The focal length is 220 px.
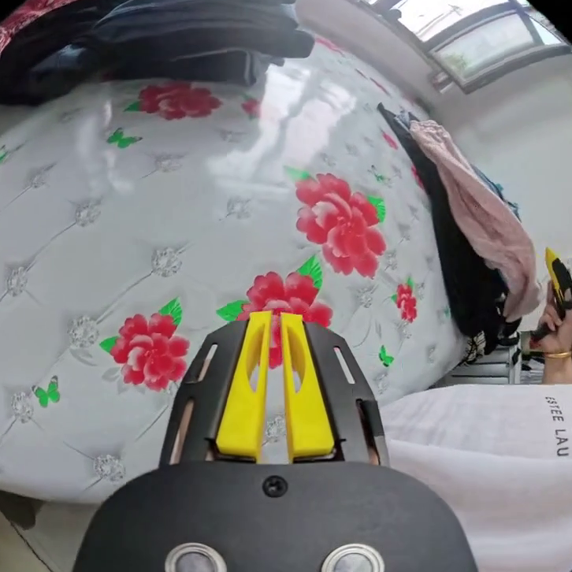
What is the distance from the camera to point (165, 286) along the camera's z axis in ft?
0.679

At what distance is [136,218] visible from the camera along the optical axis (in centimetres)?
21.2

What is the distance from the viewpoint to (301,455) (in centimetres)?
5.5

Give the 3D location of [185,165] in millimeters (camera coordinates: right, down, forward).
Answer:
(-129, -162, 254)

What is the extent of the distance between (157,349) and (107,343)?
53 millimetres

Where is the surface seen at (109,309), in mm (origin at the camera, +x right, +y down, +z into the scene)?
(-174, 18, 178)

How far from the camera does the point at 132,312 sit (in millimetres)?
187

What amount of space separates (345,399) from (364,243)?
310mm

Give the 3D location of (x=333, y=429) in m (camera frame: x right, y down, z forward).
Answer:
(0.016, 0.046, 0.061)

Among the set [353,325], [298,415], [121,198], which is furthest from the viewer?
[353,325]

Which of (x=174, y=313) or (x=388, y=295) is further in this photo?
(x=388, y=295)

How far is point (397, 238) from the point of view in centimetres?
39.6

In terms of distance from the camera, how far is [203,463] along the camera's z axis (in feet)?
0.143

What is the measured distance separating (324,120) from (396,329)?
45.9 cm

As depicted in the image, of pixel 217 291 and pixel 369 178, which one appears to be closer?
pixel 217 291

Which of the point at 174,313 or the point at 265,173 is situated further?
the point at 265,173

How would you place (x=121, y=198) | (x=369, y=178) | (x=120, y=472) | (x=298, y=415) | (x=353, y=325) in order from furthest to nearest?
(x=369, y=178)
(x=353, y=325)
(x=121, y=198)
(x=120, y=472)
(x=298, y=415)

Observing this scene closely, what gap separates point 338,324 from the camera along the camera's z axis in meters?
0.277

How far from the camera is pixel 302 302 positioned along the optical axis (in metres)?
0.264

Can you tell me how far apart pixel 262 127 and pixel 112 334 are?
378 mm

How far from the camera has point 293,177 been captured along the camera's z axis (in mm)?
321

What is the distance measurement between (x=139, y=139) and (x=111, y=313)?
0.244 meters
